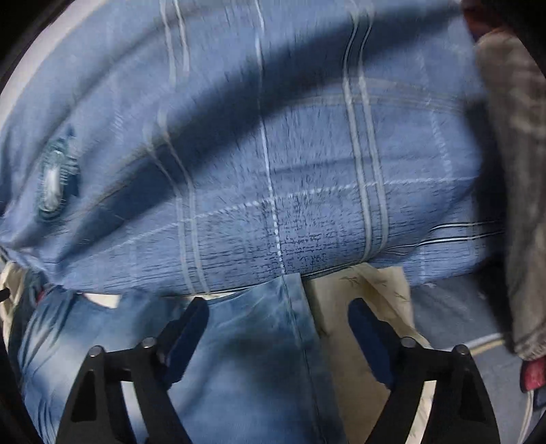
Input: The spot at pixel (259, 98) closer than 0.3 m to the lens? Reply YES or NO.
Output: YES
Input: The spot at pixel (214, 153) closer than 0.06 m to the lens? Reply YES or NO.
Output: NO
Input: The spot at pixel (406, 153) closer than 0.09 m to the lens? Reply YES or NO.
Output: NO
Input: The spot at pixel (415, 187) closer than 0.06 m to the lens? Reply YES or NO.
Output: NO
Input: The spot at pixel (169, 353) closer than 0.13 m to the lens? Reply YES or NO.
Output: YES
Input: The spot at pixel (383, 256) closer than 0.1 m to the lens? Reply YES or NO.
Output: NO
